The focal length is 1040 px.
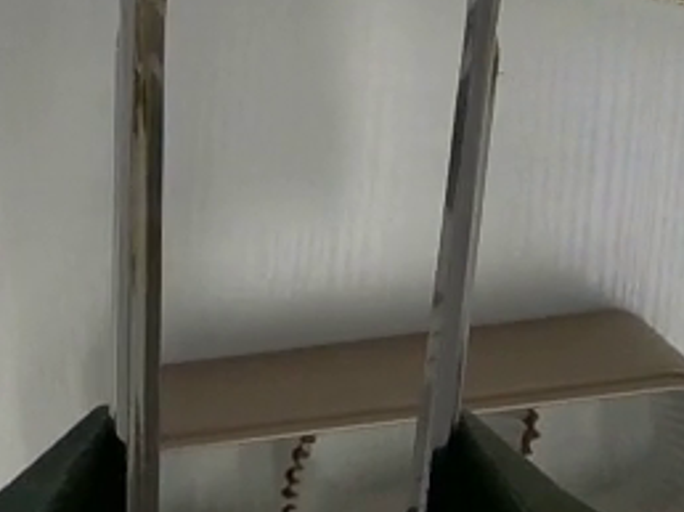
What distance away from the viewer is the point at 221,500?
0.311 m

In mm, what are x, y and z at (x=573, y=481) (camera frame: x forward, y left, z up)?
(341, -76, -74)

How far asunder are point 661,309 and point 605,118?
65mm

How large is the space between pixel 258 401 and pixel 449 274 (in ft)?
0.243

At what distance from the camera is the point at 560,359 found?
29.8cm

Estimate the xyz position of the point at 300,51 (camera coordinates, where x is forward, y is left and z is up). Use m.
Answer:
(0.305, 0.012, 0.059)

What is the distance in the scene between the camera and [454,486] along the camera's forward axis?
0.417ft

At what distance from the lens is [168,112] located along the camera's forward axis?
305 millimetres

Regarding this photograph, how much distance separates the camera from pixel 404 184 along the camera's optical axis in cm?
31.7

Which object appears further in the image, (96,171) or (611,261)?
(611,261)

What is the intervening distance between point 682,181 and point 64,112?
18.8cm

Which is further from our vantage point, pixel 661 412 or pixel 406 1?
pixel 661 412

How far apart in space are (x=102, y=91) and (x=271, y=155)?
0.053 meters

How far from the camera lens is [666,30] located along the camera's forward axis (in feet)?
1.029

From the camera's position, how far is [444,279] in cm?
32.3

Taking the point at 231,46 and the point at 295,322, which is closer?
the point at 231,46

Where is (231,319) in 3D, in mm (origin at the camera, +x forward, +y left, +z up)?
(323, 34, -20)

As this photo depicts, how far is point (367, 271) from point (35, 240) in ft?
0.331

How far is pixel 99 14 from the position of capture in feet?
0.973

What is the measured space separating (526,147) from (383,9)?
60mm

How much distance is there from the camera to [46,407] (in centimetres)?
32.4
